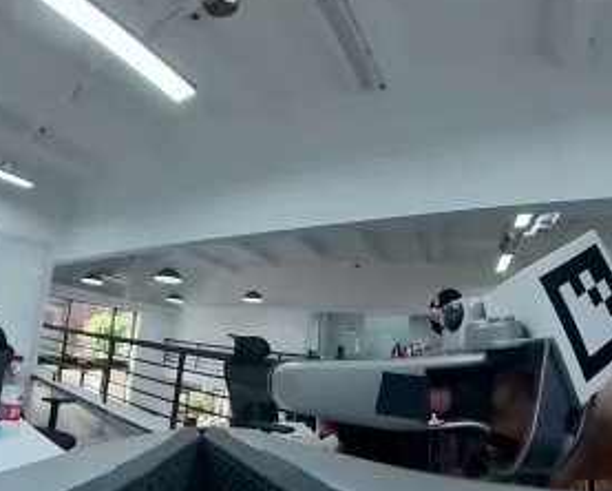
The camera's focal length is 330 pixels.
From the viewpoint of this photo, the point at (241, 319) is 5.67 metres away.
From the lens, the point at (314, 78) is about 3.18 metres away.
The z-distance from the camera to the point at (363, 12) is 2.41 metres.
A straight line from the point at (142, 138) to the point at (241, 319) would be 3.42 metres long.
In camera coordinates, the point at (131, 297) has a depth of 5.07 metres.
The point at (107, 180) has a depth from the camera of 4.47 metres.
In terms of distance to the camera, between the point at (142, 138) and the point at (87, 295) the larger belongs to the point at (87, 295).
